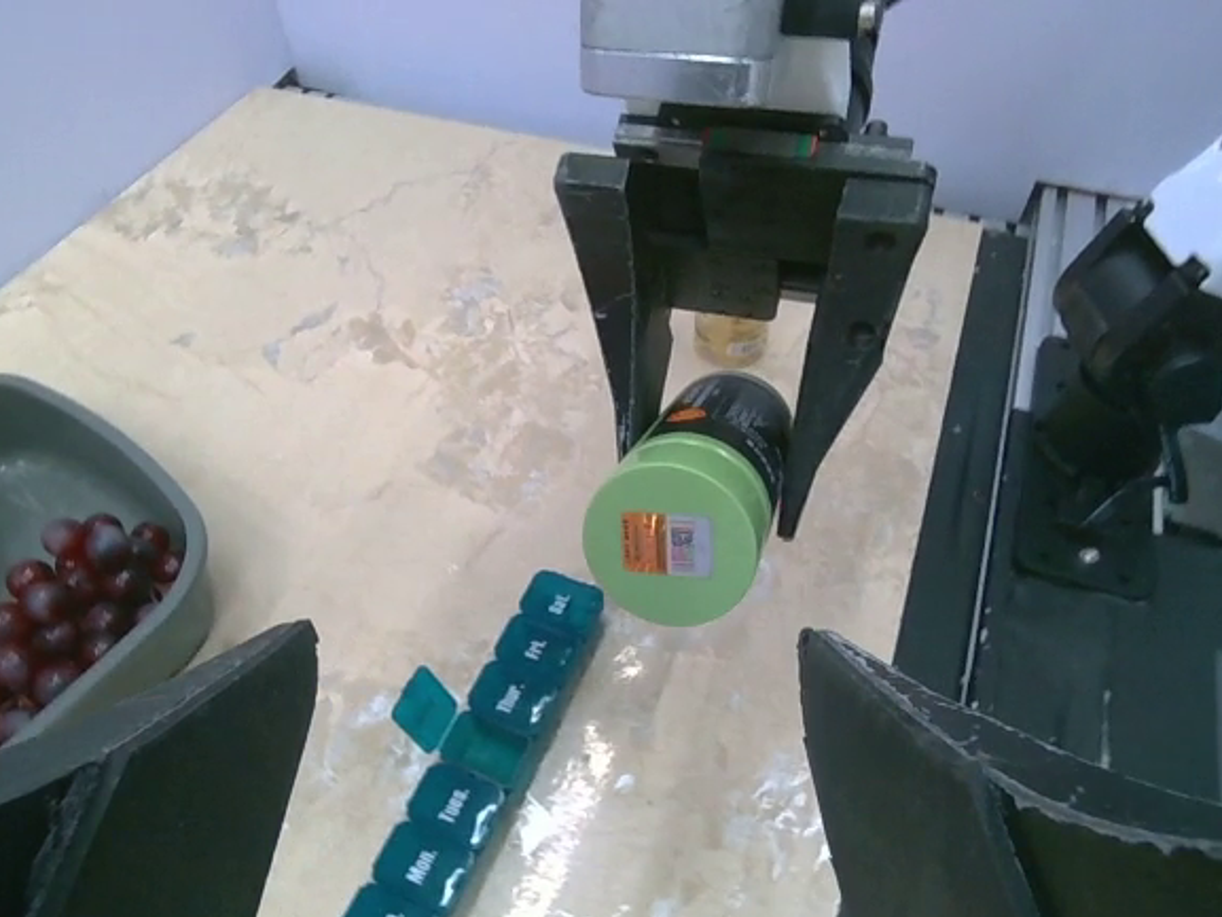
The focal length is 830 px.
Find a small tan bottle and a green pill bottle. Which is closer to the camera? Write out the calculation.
Small tan bottle: pixel (725, 339), depth: about 54.7 cm
Green pill bottle: pixel (678, 519), depth: about 22.0 cm
Compare the depths: 22.0 < 54.7
Answer: green pill bottle
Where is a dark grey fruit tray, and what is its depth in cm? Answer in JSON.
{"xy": [9, 450], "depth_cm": 50.9}
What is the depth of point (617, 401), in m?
0.275
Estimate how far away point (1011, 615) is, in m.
0.440
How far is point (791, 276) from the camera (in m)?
0.276
